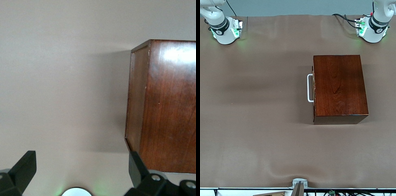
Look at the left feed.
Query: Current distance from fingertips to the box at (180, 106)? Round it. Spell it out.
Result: Thirteen inches
